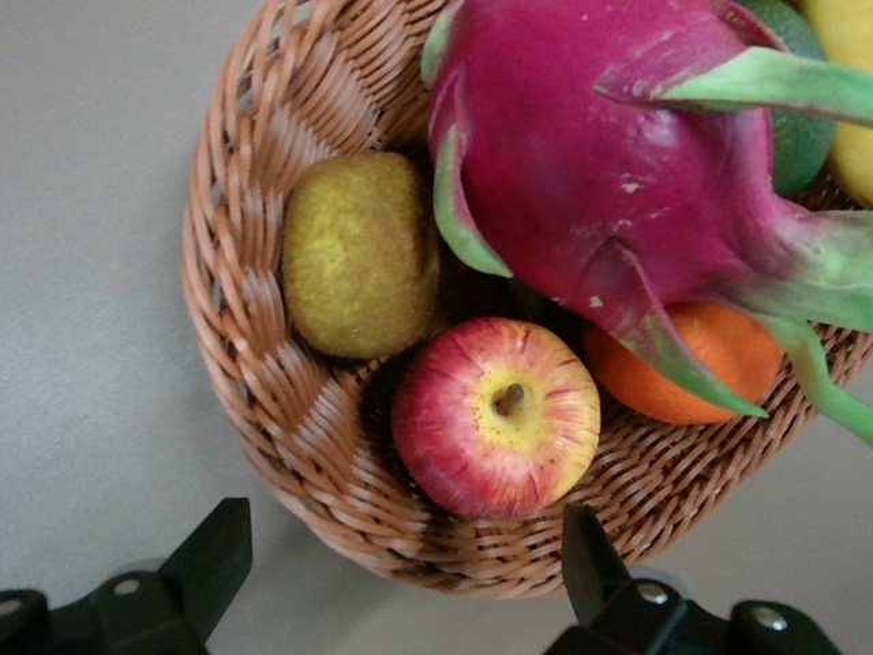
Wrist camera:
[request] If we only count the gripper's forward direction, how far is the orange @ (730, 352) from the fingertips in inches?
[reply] 1.2 inches.
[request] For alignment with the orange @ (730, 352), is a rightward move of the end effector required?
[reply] Yes.
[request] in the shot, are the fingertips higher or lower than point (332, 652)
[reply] Higher.
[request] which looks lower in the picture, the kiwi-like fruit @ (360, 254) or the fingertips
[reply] The fingertips.
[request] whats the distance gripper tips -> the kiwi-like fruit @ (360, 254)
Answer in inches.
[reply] 3.4 inches.
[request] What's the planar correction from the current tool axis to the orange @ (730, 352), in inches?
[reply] 4.5 inches right, 2.1 inches up.
